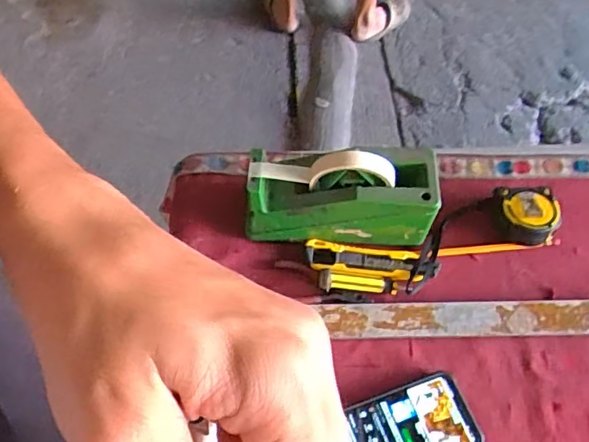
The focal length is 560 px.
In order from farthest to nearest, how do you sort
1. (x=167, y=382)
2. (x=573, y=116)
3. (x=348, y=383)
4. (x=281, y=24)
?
(x=281, y=24) > (x=573, y=116) > (x=348, y=383) > (x=167, y=382)

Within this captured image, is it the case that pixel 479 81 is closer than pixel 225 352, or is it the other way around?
pixel 225 352

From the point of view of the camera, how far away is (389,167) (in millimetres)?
560

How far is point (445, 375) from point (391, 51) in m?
1.594

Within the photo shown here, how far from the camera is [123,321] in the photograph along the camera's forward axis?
5.30 inches

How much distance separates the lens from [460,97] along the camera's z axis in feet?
5.828

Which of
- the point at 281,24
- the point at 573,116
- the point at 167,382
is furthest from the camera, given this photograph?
the point at 281,24

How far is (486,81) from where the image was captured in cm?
185.7

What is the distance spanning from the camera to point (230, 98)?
1887 millimetres

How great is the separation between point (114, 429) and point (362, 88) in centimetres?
176.9

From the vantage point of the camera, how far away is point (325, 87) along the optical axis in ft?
6.080

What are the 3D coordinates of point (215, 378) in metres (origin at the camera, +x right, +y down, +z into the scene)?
(-0.019, 0.038, 0.134)

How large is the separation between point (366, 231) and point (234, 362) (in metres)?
0.487

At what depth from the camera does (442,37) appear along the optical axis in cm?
196.4

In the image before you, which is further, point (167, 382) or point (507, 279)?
point (507, 279)

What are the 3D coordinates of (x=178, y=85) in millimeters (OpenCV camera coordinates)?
(-398, -465, 1910)

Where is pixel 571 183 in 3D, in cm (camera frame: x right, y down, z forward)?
(34.3, -4.6, 68.9)

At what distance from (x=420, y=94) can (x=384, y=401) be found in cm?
144.6

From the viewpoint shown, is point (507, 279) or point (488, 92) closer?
point (507, 279)

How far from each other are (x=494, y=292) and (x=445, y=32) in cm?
161.1

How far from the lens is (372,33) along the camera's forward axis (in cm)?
192.2

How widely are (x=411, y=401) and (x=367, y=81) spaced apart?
55.56 inches

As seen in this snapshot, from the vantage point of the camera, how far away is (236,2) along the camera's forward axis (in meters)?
2.085
